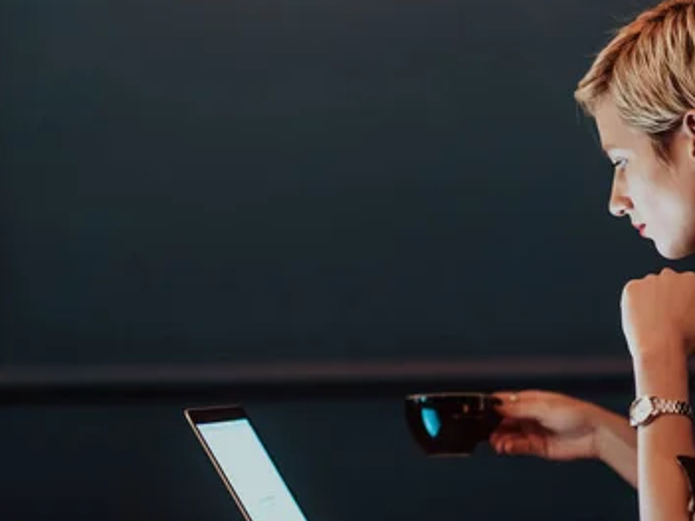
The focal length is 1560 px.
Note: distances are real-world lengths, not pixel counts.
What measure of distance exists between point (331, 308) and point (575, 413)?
510mm

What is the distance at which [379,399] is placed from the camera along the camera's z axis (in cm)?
255

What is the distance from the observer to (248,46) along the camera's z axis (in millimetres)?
2607

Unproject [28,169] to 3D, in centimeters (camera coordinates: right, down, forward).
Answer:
(-54, -15, 265)

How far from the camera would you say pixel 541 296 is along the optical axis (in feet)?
8.26

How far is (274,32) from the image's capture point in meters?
2.60

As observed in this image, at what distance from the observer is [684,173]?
1.78 meters

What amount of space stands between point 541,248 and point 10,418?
0.93 m

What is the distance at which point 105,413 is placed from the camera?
2605 mm

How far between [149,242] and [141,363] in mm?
202

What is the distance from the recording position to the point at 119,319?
2.61 m

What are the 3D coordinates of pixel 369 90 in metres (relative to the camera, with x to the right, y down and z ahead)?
(0.04, -0.28, 2.58)

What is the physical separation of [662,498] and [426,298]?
0.94 metres

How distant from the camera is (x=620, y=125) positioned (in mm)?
1833

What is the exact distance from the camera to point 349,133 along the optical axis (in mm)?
2577

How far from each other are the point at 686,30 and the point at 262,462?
0.77m

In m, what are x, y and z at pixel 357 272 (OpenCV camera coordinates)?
(0.02, 0.02, 2.56)

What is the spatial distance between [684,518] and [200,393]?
1.12m
